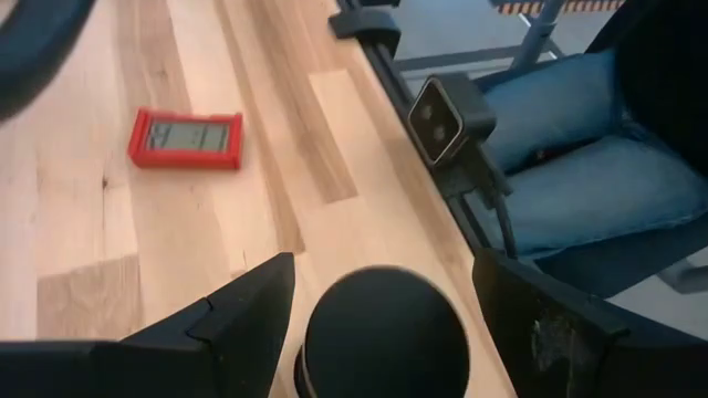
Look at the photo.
If a lamp at the camera lit two equally pale objects, which would get more light, the black round disc at (382, 337) or the red rectangle at (186, 138)?
A) the black round disc
B) the red rectangle
=> A
If you stood in front of the camera looking at it, would the red rectangle at (186, 138) be on your left?
A) no
B) yes
=> A
To close up the packing gap between the gripper and the red rectangle at (186, 138), which direction should the red rectangle at (186, 138) be pushed, as seen from the camera, left or right?
A) left
B) right
=> B
Would the red rectangle at (186, 138) need a longer hook than the black round disc at (382, 337) to pull it in to the camera?
A) yes
B) no
=> A
